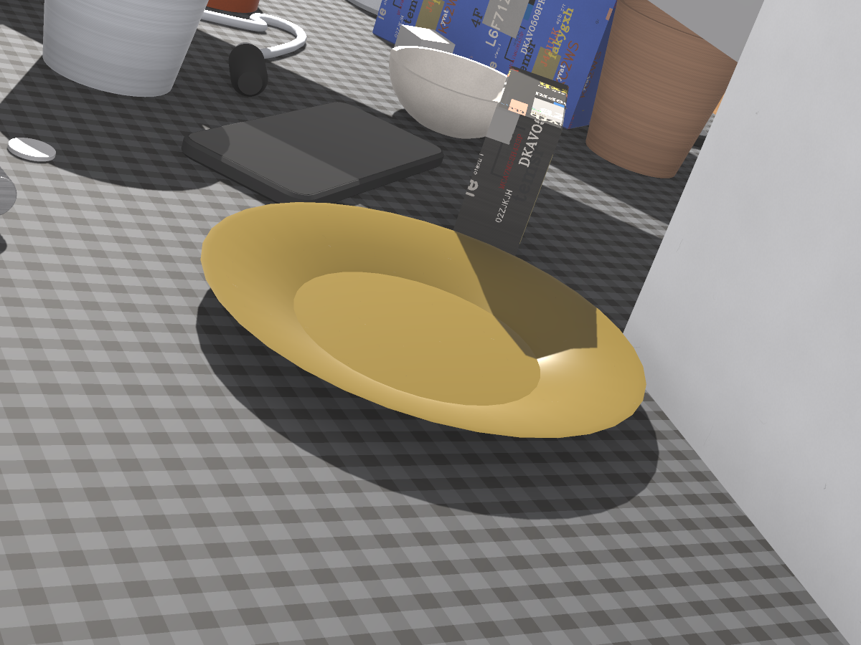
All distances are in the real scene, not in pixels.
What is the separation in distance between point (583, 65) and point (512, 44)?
0.05 metres

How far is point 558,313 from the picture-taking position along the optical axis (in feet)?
1.74

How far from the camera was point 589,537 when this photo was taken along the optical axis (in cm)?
41.1

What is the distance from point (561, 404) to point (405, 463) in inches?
2.81

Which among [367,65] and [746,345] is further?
[367,65]

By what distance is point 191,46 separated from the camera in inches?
28.90

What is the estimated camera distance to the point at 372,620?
34.2cm

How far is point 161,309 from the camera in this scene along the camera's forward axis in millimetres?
455

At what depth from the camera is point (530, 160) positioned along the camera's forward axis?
547mm

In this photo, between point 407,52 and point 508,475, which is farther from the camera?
point 407,52

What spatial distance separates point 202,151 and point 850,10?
0.28 m

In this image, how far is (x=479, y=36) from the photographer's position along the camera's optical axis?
0.84 metres

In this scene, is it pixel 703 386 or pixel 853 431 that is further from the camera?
pixel 703 386

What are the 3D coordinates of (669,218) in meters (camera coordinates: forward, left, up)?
(0.730, -0.131, 0.057)

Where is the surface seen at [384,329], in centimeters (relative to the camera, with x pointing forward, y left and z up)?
(48.6, 1.7, -0.2)

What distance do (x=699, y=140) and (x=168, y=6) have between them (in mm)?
407

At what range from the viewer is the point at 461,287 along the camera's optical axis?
0.54 metres
